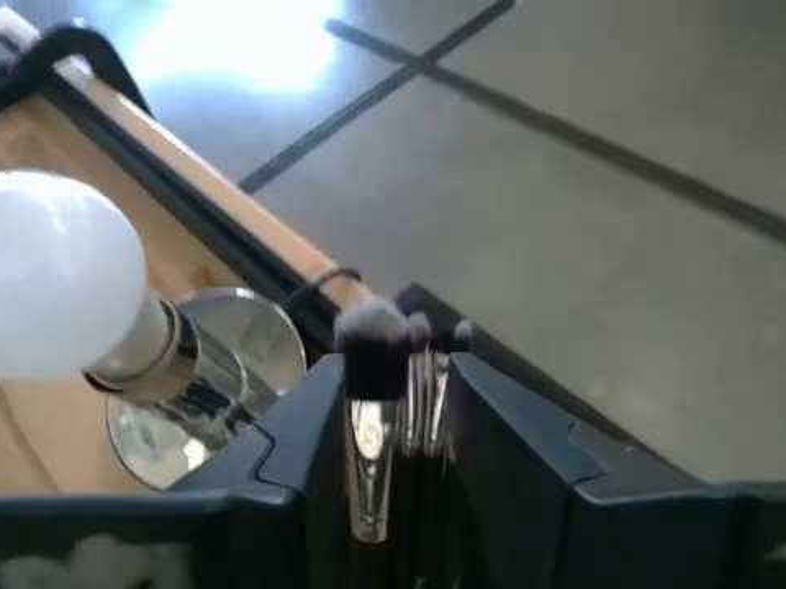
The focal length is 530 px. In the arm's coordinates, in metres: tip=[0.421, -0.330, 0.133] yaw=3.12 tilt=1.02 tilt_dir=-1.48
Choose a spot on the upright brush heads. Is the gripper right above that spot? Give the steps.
Upright brush heads: pixel (383, 334)
Going straight down, the gripper lands at: (413, 407)
Offset right in the picture ≈ -0.004 m
Offset up in the picture ≈ 0.016 m
Picture right, in the arm's axes = (cos(yaw), sin(yaw)) = (cos(3.12), sin(3.12)) = (-1.000, 0.022)
Picture up, in the arm's axes = (-sin(yaw), cos(yaw)) = (-0.022, -1.000)
Move = offset right × picture right + offset up × picture up = -0.004 × (-1.000, 0.022) + 0.016 × (-0.022, -1.000) = (0.004, -0.016) m
New position = tip + move = (0.421, -0.330) + (0.004, -0.016) = (0.425, -0.346) m
Length of the move = √(0.004² + (-0.016)²) = 0.016 m
Lined up (within 0.02 m)? 0.016 < 0.02, so yes
